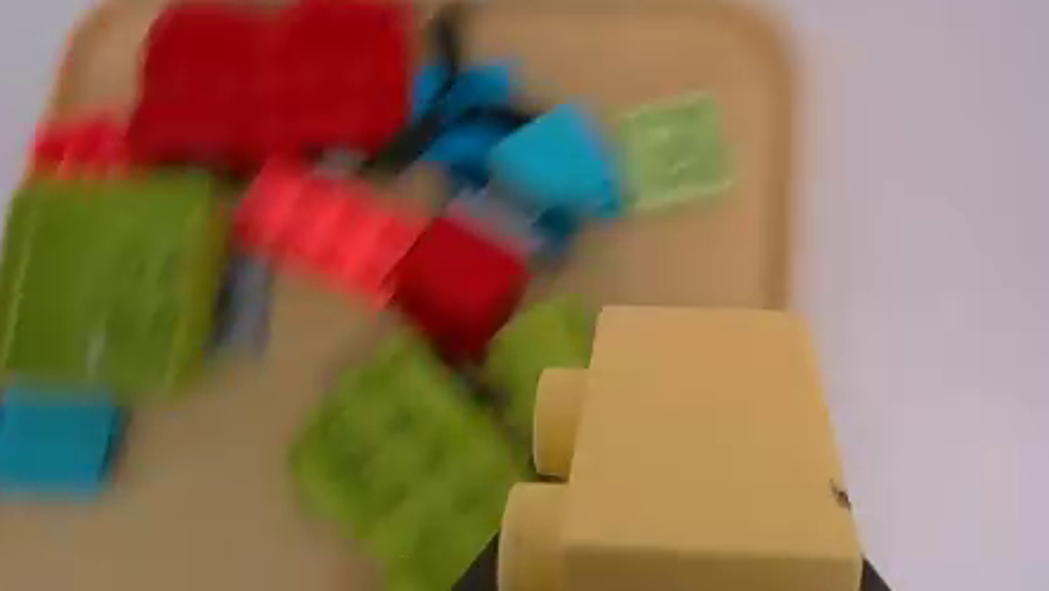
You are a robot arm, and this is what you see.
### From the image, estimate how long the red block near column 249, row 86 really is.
9.4cm end to end.

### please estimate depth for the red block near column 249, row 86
That's 30.9cm.

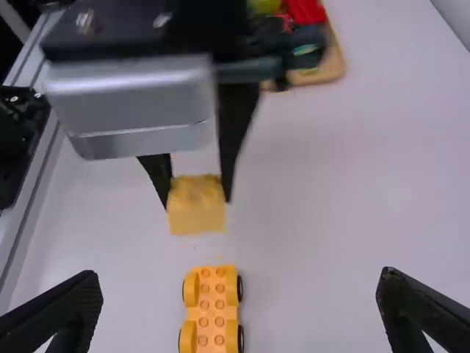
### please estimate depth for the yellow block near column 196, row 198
That's 16.8cm.

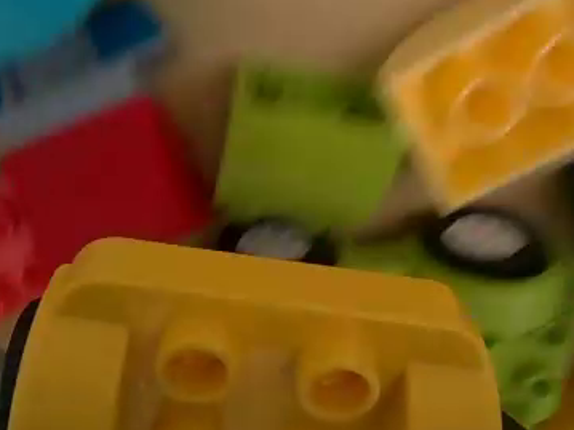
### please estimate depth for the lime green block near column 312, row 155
That's 12.1cm.

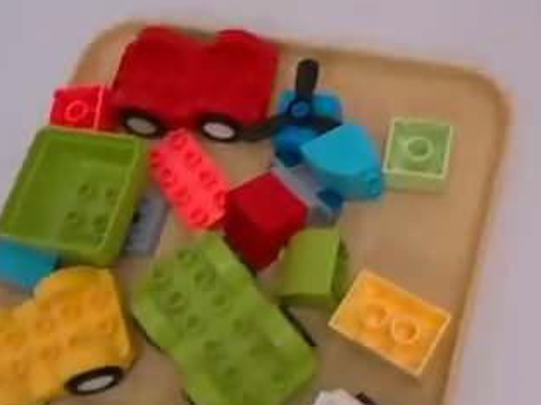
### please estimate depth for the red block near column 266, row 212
That's 33.9cm.

